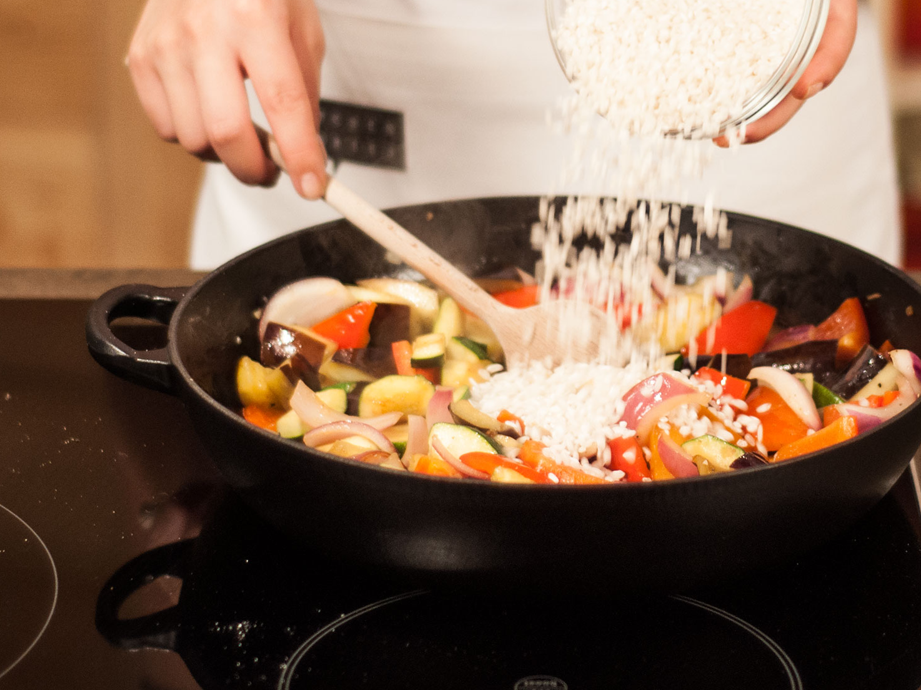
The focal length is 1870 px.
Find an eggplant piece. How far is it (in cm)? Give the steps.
Location: (805, 360)
Edges: (754, 355), (836, 364)
Apparent size = sqrt((836 - 754)^2 + (364 - 355)^2) = 82 px
True size ≈ 3.3 cm
Distance = focal length * true size / apparent size = 1870 * 3.3 / 82 = 75.3 cm
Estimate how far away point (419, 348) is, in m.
0.782
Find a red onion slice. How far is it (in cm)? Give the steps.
Location: (329, 415)
Edges: (290, 403), (394, 423)
Apparent size = sqrt((394 - 290)^2 + (423 - 403)^2) = 106 px
True size ≈ 4.1 cm
Distance = focal length * true size / apparent size = 1870 * 4.1 / 106 = 72.3 cm
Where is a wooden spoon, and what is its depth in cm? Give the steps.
Location: (504, 321)
Edges: (256, 132), (597, 359)
Apparent size = sqrt((597 - 256)^2 + (359 - 132)^2) = 410 px
True size ≈ 17.0 cm
Distance = focal length * true size / apparent size = 1870 * 17.0 / 410 = 77.5 cm
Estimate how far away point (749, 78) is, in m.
0.746
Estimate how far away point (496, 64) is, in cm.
93.7
